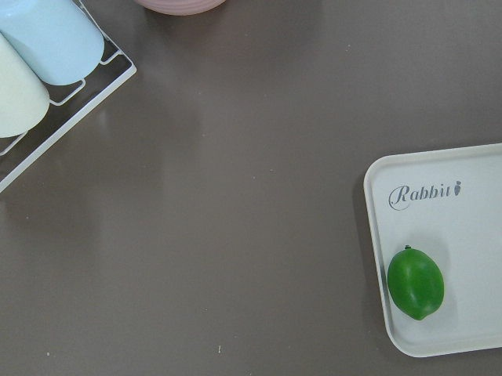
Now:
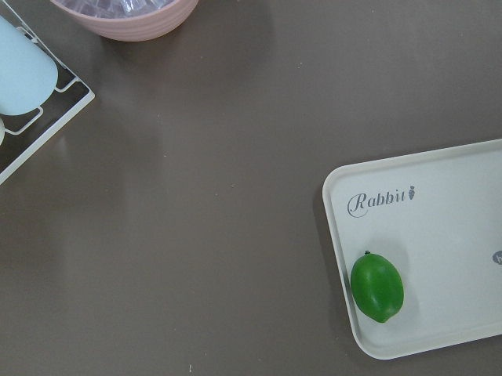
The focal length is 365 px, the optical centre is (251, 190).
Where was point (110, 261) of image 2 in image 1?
[145, 237]
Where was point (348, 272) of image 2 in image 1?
[385, 266]
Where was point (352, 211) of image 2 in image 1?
[393, 203]
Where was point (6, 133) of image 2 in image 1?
[50, 104]
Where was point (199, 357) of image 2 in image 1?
[229, 339]
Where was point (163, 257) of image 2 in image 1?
[198, 237]
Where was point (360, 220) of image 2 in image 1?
[401, 213]
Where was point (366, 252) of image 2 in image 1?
[406, 247]
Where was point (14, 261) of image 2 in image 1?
[52, 231]
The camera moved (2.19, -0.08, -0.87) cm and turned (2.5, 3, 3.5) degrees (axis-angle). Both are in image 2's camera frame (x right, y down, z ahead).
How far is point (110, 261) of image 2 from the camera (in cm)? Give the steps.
In image 1: (145, 237)
Lens distortion: small
Corrected for the turn = (145, 237) rotated by (-2.5, -3, -3.5) degrees = (127, 261)
Parallax in x = 127 - 110 = 17 px
Pixels from centre = 127 - 251 = -124 px
Depth = (focal length · move right - pixels from centre · move ahead) / parallax = (365 · 2.19 - (-124) · (-0.87)) / 17 = (799.35 - 107.88) / 17 = 691.47 / 17 = 40.7 cm
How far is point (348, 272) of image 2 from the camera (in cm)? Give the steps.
In image 1: (385, 266)
Lens distortion: small
Corrected for the turn = (385, 266) rotated by (-2.5, -3, -3.5) degrees = (370, 274)
Parallax in x = 370 - 348 = 22 px
Pixels from centre = 370 - 251 = 119 px
Depth = (focal length · move right - pixels from centre · move ahead) / parallax = (365 · 2.19 - 119 · (-0.87)) / 22 = (799.35 - (-103.53)) / 22 = 902.88 / 22 = 41.0 cm
